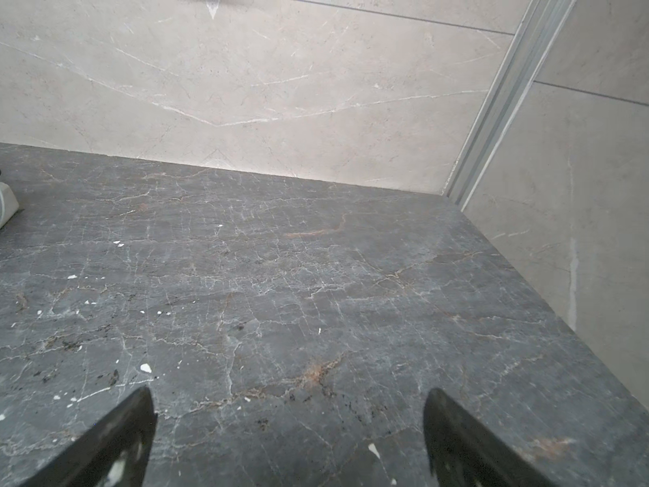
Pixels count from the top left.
- By what amount is the spot at 276,250 deeper than the spot at 269,309? No need to be exact.
- 7 cm
- By what amount is the spot at 316,294 deeper than the spot at 235,407? No need to be exact.
- 9 cm
- By what amount is the spot at 425,308 deeper than the spot at 161,311? No need to be exact.
- 7 cm
- camera to the spot at 381,437 distance pls
No need to be exact.
- 18 cm
- Estimate the distance that separates the spot at 269,309 and the spot at 235,407. No need to be exact.
- 8 cm
- I'm wondering how far the spot at 316,294 is from the spot at 425,308. No need to be exact.
- 11 cm
